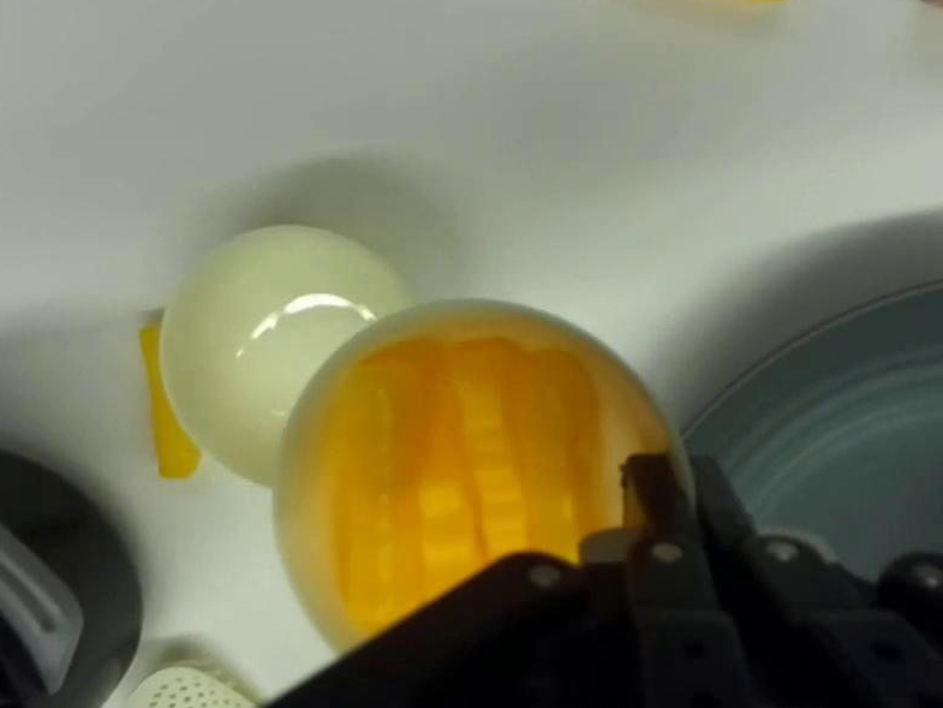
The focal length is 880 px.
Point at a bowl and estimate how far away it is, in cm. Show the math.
Pixel: (291, 289)
Edges: (189, 433), (340, 235)
Span in pixels = √((340 - 189)² + (433 - 235)²) = 249 px
Actual span ≈ 7.7 cm
Distance from the camera = focal length · actual span / span in pixels = 880 · 7.7 / 249 = 27.2 cm
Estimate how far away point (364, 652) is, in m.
0.105
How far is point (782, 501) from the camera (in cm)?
30.2
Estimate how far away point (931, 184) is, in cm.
27.4
